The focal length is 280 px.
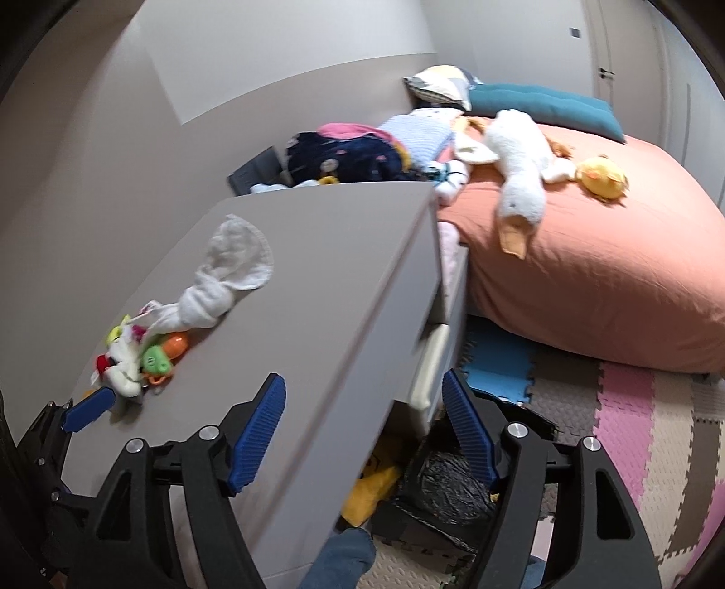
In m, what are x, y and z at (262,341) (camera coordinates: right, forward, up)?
(-0.094, 0.244, -0.034)

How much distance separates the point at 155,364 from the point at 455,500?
823 millimetres

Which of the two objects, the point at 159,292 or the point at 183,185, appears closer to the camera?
the point at 159,292

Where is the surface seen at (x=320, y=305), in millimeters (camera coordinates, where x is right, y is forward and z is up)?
(-40, 254, 0)

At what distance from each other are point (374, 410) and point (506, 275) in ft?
1.99

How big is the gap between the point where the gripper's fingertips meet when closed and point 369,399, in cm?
15.5

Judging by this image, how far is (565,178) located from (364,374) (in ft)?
3.33

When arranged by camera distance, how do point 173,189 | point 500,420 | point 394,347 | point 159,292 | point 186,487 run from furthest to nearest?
point 173,189 > point 159,292 > point 394,347 > point 500,420 > point 186,487

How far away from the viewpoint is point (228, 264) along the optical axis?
0.859 ft

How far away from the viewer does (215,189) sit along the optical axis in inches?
21.77

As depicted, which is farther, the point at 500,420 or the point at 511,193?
the point at 511,193

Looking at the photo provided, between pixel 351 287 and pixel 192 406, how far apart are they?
0.19 meters

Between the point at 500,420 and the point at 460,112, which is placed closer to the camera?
the point at 500,420

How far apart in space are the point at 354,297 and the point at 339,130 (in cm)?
60.5

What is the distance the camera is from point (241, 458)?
0.226 ft

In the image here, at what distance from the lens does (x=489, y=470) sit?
63 mm

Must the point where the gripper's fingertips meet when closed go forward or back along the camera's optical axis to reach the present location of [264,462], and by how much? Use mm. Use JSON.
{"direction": "forward", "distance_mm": 39}

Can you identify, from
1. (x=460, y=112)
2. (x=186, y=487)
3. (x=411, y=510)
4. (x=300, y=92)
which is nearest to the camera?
(x=186, y=487)

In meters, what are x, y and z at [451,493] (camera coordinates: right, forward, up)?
(0.258, 0.661, -0.559)

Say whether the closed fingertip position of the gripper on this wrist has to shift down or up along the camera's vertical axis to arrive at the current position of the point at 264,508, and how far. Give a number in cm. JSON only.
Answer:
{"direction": "down", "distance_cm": 10.4}

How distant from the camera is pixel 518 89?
121.2cm

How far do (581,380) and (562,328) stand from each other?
0.794ft

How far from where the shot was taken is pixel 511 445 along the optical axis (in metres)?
0.07

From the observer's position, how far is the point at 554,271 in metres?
0.62

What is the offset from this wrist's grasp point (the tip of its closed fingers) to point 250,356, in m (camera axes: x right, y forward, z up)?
(-0.105, 0.107, -0.011)

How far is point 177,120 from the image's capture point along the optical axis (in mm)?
401

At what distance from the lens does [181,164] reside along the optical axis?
45.3 centimetres
